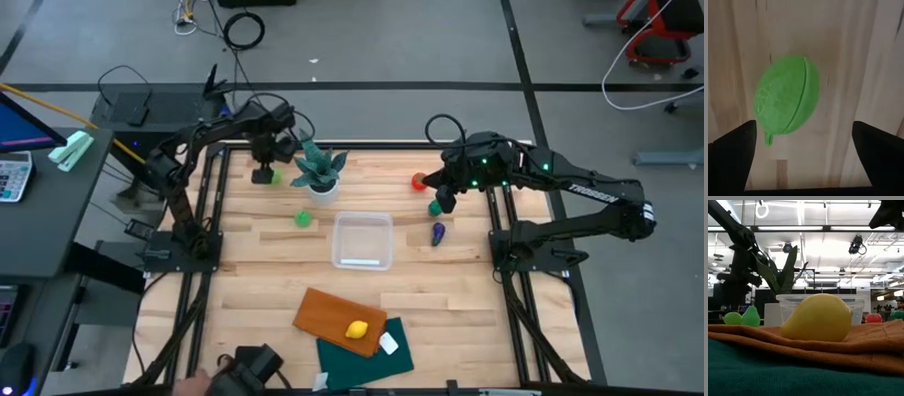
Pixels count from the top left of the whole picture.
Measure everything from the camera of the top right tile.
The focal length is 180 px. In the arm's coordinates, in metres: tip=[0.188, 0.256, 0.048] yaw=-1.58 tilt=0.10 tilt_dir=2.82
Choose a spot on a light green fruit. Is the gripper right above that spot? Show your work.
Light green fruit: at (786, 94)
Spot straight below the gripper: (805, 113)
Offset right in the picture ≈ -0.013 m
Offset up in the picture ≈ 0.014 m
Picture right, in the arm's axes = (cos(yaw), sin(yaw)) = (cos(-1.58), sin(-1.58)) = (-0.009, -1.000)
Picture up, in the arm's axes = (-sin(yaw), cos(yaw)) = (1.000, -0.009)
Move = offset right · picture right + offset up · picture up = -0.013 · (-0.009, -1.000) + 0.014 · (1.000, -0.009) = (0.014, 0.013) m
New position = tip + move = (0.188, 0.256) + (0.014, 0.013) = (0.202, 0.269) m
Length of the move = √(0.014² + 0.013²) = 0.019 m
Lined up (within 0.02 m)? 0.019 < 0.02, so yes
